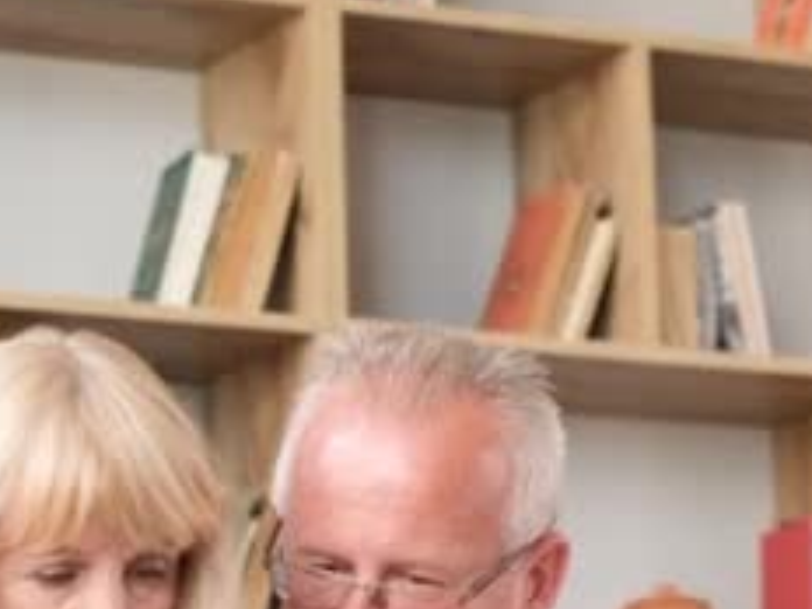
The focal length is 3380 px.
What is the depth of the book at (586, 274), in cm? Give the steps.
Opposite edges: (611, 209), (566, 341)
Actual size ≈ 17.1 cm
Apparent size = sqrt((611 - 566)^2 + (341 - 209)^2) = 139 px
Distance from the camera = focal length * actual size / apparent size = 3380 * 17.1 / 139 = 415.8 cm
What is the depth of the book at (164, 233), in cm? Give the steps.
Opposite edges: (179, 155), (141, 301)
Actual size ≈ 17.9 cm
Apparent size = sqrt((179 - 141)^2 + (301 - 155)^2) = 151 px
Distance from the camera = focal length * actual size / apparent size = 3380 * 17.9 / 151 = 400.7 cm
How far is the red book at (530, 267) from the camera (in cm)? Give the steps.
Opposite edges: (564, 179), (511, 333)
Actual size ≈ 20.0 cm
Apparent size = sqrt((564 - 511)^2 + (333 - 179)^2) = 163 px
Distance from the camera = focal length * actual size / apparent size = 3380 * 20.0 / 163 = 414.7 cm
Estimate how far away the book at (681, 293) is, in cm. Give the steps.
Opposite edges: (677, 222), (681, 348)
Actual size ≈ 15.6 cm
Apparent size = sqrt((681 - 677)^2 + (348 - 222)^2) = 126 px
Distance from the camera = focal length * actual size / apparent size = 3380 * 15.6 / 126 = 418.5 cm
